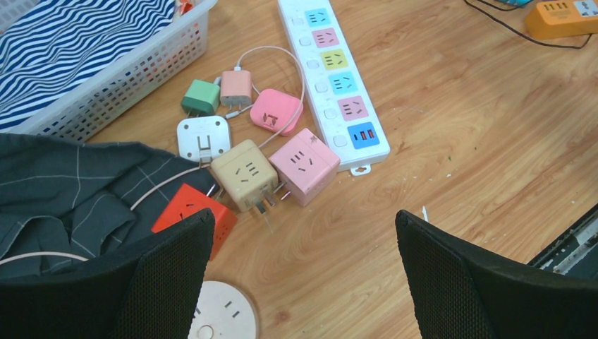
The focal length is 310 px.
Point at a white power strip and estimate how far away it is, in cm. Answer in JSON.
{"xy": [350, 127], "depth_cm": 39.2}
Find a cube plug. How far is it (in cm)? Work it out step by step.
Location: (306, 162)
Opposite edges: (284, 184), (325, 145)
Apparent span = √((325 - 284)² + (184 - 145)²) = 57 px
Actual span ≈ 6.5 cm
Distance from the camera = focal length × actual span / apparent span = 310 × 6.5 / 57 = 35.4 cm
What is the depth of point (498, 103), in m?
0.451
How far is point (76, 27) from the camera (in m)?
0.417
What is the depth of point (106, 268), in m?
0.072
